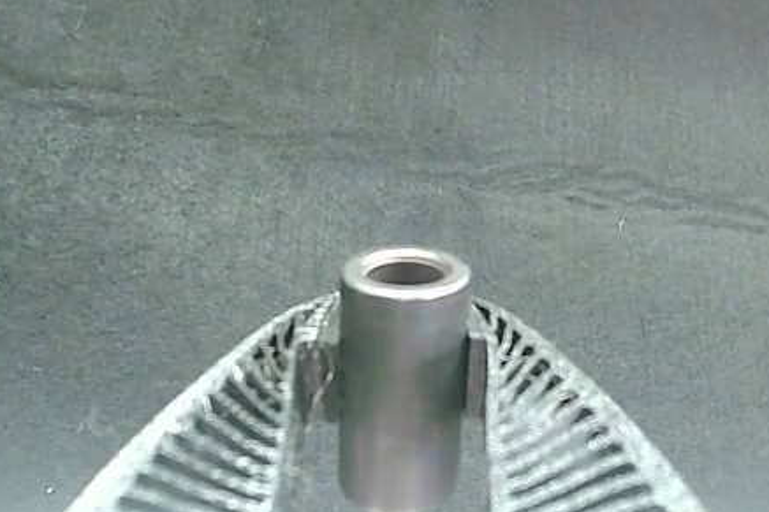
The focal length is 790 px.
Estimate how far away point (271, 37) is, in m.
0.280
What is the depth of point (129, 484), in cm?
8.6
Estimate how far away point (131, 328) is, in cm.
23.5
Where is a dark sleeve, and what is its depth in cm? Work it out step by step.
Position in the image: (403, 389)
Opposite edges: (333, 377), (467, 386)
Size in the image = sqrt((467 - 333)^2 + (386 - 377)^2) = 134 px
Actual size: about 2.1 cm
Depth = focal length * actual size / size in the image = 790 * 2.1 / 134 = 12.4 cm
